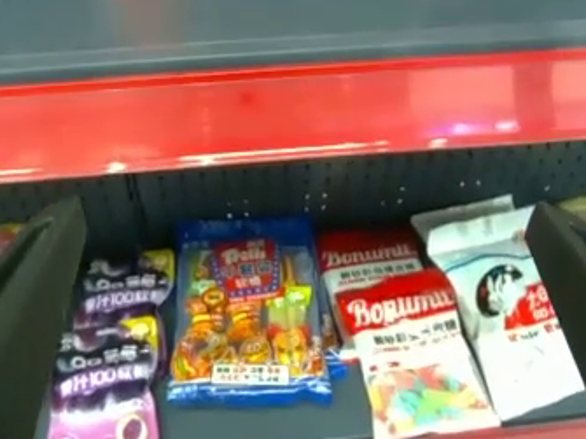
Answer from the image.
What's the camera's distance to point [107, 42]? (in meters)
About 0.249 meters
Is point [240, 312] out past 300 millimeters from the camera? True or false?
True
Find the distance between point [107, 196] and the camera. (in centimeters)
About 64.9 centimeters
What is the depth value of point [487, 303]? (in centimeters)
About 60.2 centimeters
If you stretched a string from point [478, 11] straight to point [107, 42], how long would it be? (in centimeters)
About 16.8 centimeters
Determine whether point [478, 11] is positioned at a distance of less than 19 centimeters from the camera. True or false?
False
